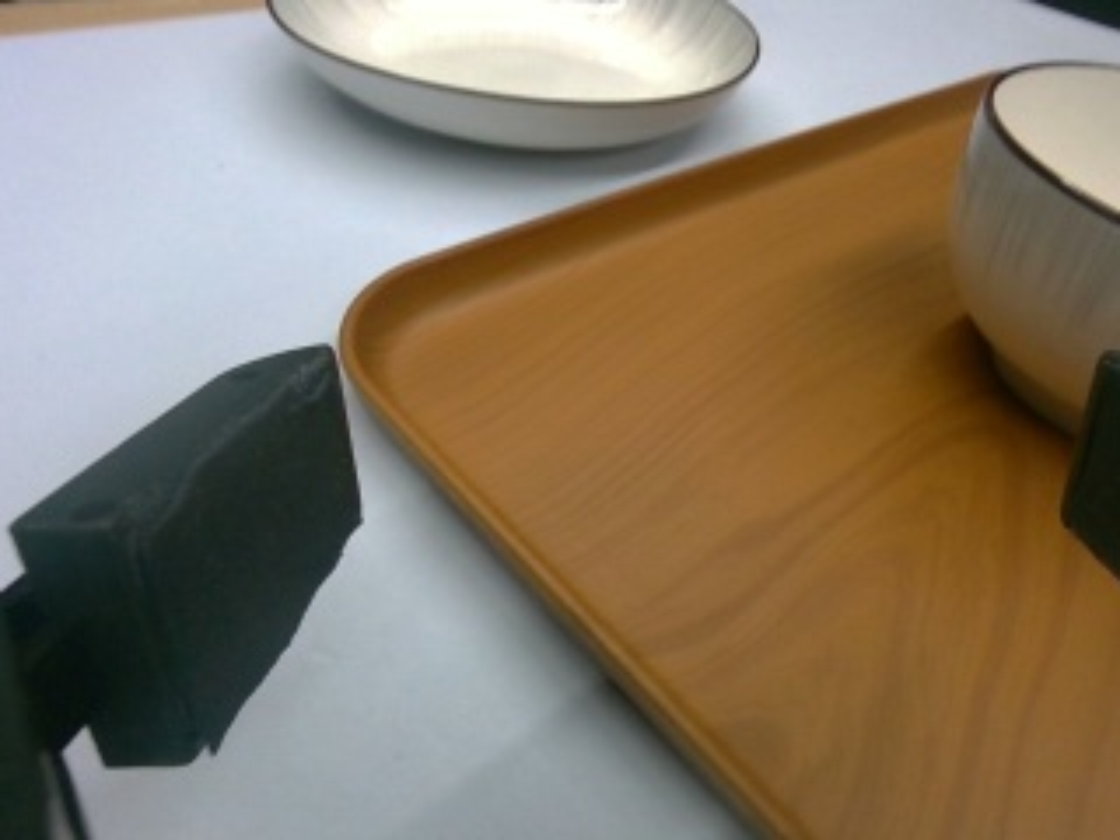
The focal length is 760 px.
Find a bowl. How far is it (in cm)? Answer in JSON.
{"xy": [530, 75], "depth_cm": 31.4}
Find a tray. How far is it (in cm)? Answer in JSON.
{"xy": [677, 376], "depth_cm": 18.8}
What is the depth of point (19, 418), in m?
0.15
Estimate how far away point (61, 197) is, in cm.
20.9
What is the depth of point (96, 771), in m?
0.11
